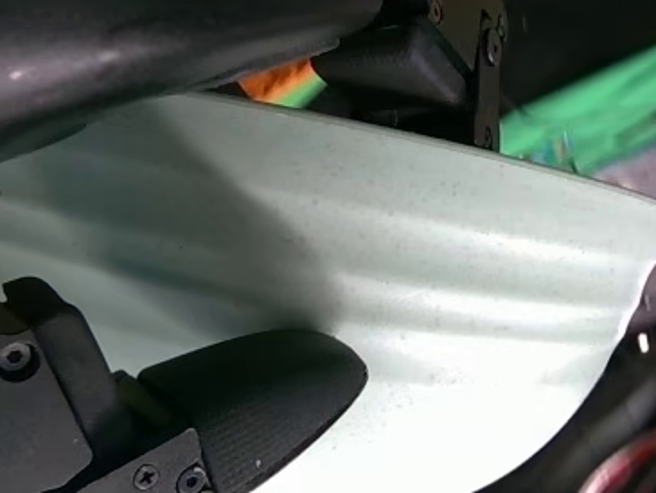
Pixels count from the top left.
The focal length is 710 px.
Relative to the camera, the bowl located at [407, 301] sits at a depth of 11.0 cm.
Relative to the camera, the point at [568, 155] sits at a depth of 112.4 cm.
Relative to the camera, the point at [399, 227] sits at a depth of 10.3 cm.
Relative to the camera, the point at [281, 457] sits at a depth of 9.4 cm.
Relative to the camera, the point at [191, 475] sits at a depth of 8.5 cm.
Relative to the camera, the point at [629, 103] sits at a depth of 91.9 cm.
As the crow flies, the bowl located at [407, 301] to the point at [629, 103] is 92.4 cm.
